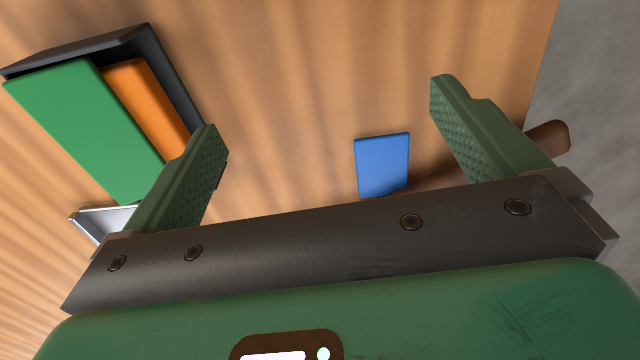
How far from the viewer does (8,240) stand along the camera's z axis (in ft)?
0.944

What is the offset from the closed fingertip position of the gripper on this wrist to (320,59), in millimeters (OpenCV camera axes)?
(0, -39, 19)

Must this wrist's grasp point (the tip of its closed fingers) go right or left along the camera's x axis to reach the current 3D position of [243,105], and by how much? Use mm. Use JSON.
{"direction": "left", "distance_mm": 51}

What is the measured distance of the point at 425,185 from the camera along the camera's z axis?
0.214m

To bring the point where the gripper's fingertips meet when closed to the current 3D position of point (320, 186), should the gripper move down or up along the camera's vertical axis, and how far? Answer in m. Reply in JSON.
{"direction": "down", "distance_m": 0.038}

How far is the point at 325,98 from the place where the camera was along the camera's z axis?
18.4 cm

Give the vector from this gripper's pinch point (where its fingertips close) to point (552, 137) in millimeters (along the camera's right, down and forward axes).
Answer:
(148, 6, 31)

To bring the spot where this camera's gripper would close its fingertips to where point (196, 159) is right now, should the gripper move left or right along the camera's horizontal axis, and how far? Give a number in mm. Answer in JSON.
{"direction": "left", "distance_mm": 56}

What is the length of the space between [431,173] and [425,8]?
11.9cm

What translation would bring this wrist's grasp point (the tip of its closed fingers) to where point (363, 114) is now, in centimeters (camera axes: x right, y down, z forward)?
(2.9, -1.2, 4.3)

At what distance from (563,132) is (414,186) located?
0.096 metres

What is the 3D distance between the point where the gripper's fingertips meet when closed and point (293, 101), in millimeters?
45

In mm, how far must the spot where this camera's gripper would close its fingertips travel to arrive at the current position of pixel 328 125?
49

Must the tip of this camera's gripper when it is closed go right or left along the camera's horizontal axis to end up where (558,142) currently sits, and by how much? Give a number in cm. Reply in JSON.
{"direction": "right", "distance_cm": 15.4}

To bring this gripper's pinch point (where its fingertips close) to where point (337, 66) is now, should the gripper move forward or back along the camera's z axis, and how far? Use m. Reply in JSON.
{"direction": "forward", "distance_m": 0.021}

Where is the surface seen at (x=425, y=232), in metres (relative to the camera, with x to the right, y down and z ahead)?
(0.021, 0.011, 0.057)

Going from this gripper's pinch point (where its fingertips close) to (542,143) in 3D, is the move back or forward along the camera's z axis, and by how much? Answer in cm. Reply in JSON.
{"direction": "forward", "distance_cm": 3.4}

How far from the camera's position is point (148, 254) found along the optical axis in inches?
2.76

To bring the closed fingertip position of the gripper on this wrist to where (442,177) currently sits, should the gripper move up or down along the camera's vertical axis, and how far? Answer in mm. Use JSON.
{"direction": "down", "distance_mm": 31}
